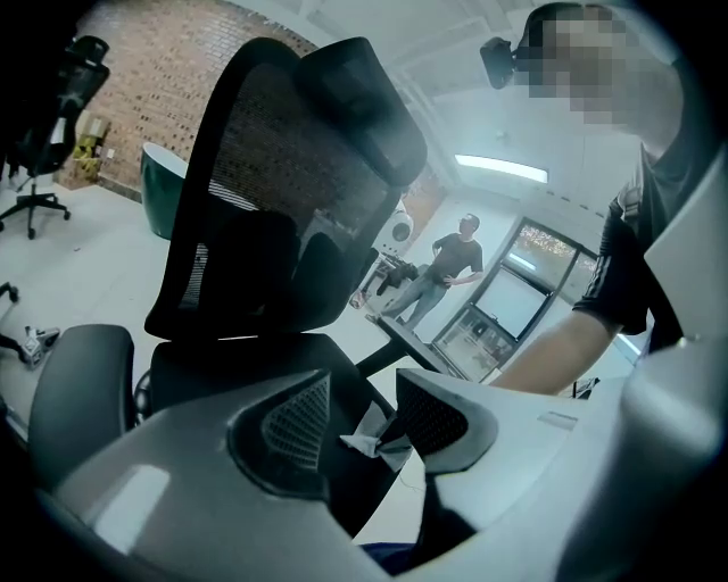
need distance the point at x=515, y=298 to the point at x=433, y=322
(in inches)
51.5 in
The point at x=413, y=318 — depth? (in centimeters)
206.1 cm
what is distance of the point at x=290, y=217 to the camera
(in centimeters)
29.6 cm
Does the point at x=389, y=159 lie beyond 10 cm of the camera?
yes
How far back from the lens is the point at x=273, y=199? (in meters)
0.258 m
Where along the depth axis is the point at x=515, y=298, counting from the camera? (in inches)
80.8 in
